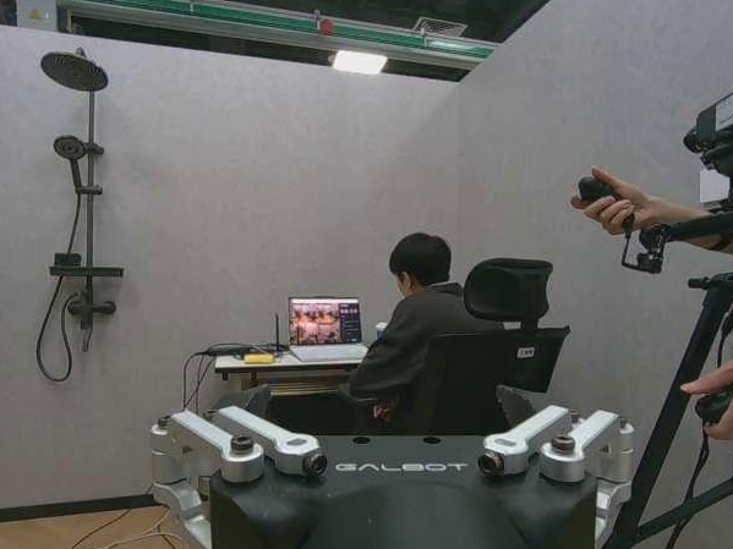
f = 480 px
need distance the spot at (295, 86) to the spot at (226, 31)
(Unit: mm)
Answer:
1992
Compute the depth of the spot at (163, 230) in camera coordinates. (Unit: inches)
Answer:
88.7
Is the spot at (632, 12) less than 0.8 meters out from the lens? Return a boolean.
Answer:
false
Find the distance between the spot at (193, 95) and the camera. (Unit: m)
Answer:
2.297
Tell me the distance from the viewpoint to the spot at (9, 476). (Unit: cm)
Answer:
205.9
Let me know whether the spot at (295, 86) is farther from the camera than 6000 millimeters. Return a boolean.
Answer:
false
